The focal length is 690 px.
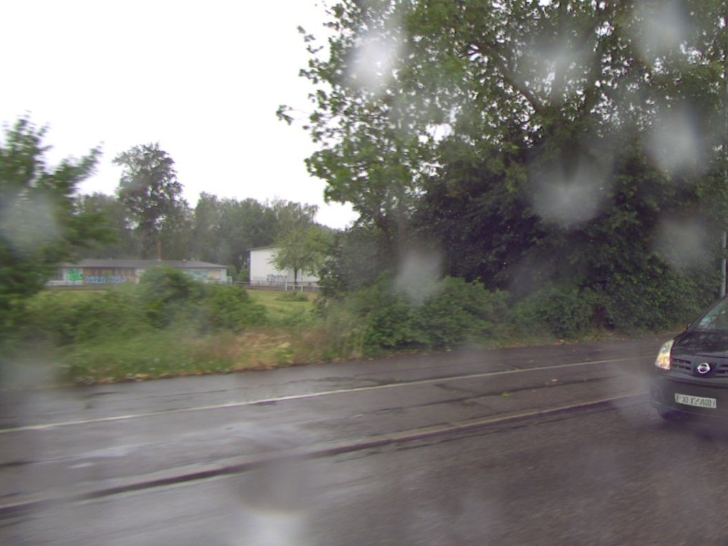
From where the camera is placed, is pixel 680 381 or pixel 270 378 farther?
pixel 270 378

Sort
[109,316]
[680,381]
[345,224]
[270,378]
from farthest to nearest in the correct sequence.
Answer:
[345,224] > [109,316] > [270,378] > [680,381]

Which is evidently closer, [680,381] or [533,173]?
[680,381]

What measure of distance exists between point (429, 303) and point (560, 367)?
113 inches

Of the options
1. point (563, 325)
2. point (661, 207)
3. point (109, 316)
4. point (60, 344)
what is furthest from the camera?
point (661, 207)

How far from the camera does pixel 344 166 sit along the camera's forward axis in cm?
1087

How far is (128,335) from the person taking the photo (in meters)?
11.2

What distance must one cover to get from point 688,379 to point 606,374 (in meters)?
3.83

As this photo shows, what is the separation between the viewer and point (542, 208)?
14575 mm

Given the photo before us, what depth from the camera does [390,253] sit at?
63.0ft

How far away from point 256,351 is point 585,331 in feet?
26.2

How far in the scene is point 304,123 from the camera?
1208 cm

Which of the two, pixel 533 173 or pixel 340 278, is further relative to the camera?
pixel 340 278

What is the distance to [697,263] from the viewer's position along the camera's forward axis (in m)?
16.9

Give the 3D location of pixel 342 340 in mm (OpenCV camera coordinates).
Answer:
(-321, 1090, 11629)

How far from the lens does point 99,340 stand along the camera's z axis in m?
10.7

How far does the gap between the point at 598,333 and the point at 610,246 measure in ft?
6.74

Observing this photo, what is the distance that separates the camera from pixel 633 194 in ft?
49.1

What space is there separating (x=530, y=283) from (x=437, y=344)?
4.98 meters

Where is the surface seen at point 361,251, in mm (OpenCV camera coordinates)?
(-12, -624, 21279)

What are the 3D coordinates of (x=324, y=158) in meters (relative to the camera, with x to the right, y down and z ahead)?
(-0.66, -1.93, 12.27)

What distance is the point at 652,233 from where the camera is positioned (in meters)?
15.6

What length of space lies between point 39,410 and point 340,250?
11.7 meters
